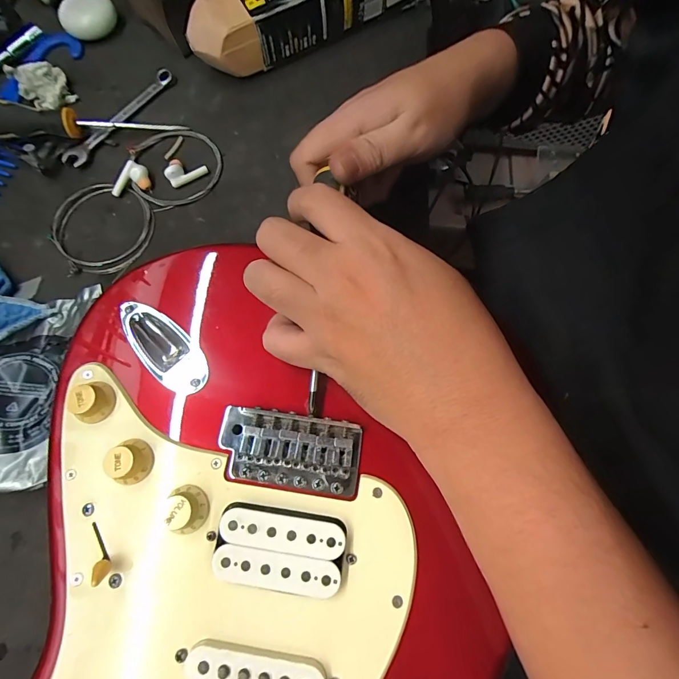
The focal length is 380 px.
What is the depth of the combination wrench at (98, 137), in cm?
35.7
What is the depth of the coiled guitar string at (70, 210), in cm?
32.4
